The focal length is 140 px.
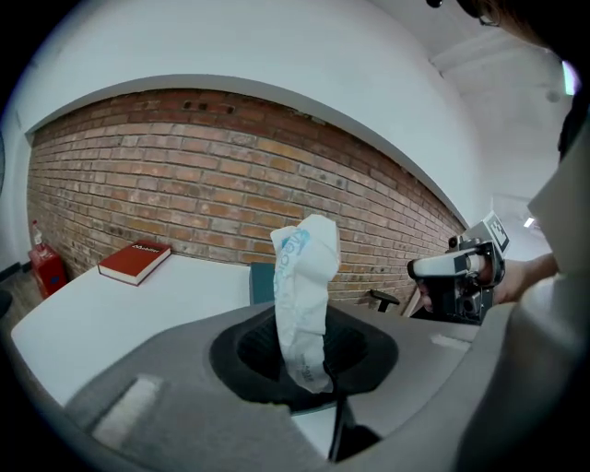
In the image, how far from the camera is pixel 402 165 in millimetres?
613

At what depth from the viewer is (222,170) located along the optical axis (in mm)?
467

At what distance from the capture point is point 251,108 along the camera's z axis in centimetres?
42.9

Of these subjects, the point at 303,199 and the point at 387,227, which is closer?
the point at 303,199

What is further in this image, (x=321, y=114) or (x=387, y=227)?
(x=387, y=227)

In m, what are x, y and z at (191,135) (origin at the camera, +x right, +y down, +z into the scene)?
(-0.407, -0.389, 0.395)

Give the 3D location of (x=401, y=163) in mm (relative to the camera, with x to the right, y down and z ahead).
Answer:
(571, -385, 598)

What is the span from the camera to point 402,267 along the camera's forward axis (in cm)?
90.1

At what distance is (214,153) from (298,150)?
0.333 metres

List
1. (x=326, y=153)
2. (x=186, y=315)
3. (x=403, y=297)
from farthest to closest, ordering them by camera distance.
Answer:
(x=403, y=297), (x=326, y=153), (x=186, y=315)

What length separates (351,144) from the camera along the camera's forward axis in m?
0.572

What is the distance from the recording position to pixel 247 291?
0.429 meters

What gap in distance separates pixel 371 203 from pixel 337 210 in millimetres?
219

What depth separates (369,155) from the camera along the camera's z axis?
610 millimetres

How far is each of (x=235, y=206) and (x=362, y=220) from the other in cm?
61.5

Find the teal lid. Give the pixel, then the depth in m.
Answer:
(262,281), 0.381 m

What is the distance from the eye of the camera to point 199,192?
0.461 meters

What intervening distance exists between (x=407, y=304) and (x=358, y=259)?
41.06 inches
